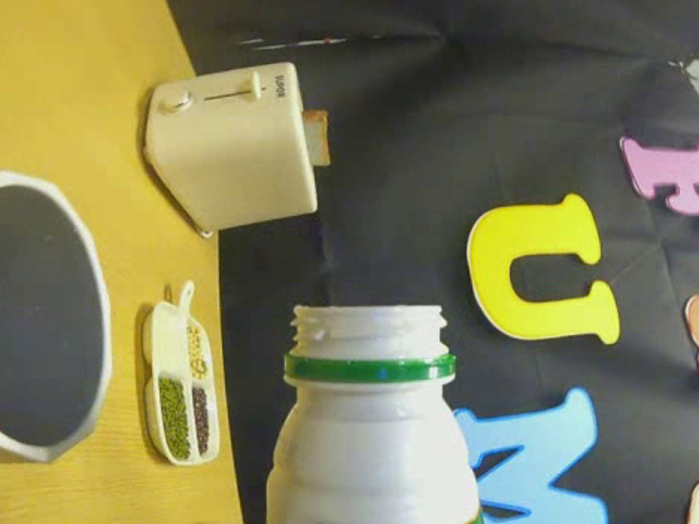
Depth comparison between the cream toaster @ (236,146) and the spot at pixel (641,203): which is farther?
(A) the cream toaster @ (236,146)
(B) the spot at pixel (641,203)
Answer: (B) the spot at pixel (641,203)
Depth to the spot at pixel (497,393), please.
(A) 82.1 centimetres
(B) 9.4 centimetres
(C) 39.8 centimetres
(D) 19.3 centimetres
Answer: (A) 82.1 centimetres
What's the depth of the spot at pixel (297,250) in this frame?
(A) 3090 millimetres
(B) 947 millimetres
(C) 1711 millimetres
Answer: (B) 947 millimetres
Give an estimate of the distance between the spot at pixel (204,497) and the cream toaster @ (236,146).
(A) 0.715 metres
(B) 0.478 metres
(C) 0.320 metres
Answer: (B) 0.478 metres
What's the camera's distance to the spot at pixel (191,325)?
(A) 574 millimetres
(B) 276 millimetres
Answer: (A) 574 millimetres
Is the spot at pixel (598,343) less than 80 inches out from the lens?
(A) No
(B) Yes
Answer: (B) Yes
